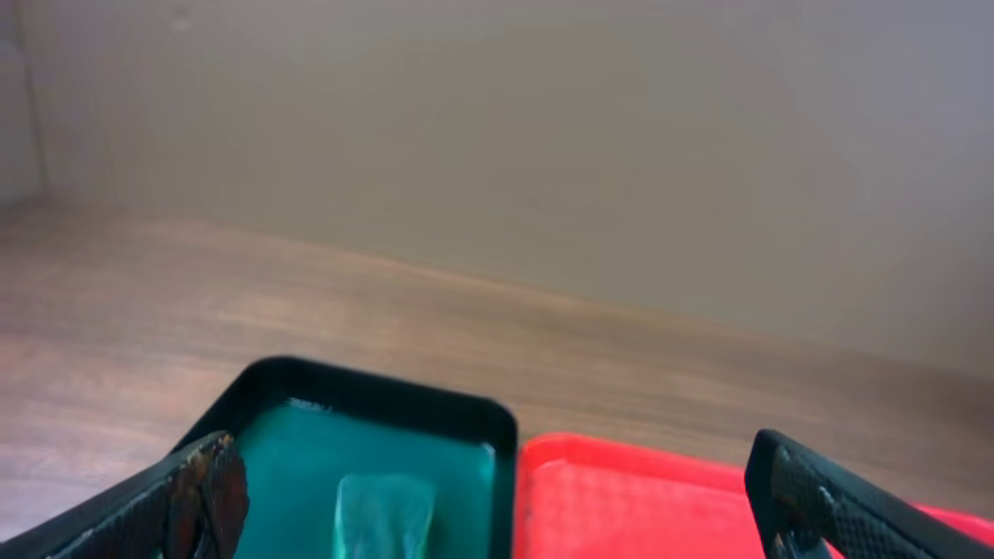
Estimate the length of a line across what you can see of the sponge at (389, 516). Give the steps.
Physical size ≈ 5.1 cm
Endpoints: (334, 516), (432, 516)
Size in pixels = 432 − 334 = 98 px
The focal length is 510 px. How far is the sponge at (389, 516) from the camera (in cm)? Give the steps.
Depth = focal length × physical size / size in pixels = 510 × 5.1 / 98 = 26.5 cm
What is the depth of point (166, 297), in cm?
45.9
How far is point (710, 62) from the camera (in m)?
0.521
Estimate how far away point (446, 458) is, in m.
0.346
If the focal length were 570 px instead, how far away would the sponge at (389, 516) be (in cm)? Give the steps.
Depth = focal length × physical size / size in pixels = 570 × 5.1 / 98 = 29.7 cm
